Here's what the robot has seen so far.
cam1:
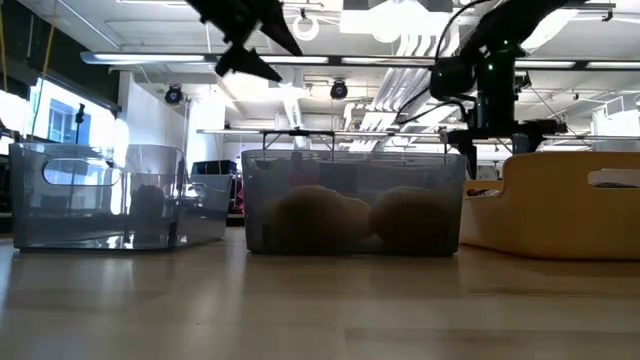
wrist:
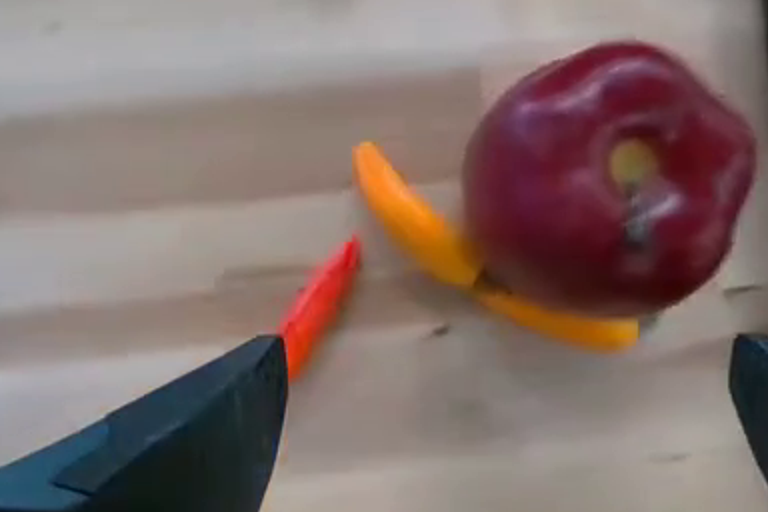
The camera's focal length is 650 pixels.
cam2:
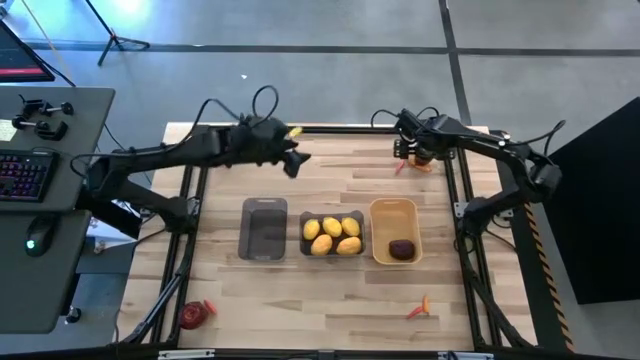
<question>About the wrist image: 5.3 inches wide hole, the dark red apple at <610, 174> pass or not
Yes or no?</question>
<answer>Yes</answer>
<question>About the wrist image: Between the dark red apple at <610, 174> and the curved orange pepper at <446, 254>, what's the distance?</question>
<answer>3 inches</answer>
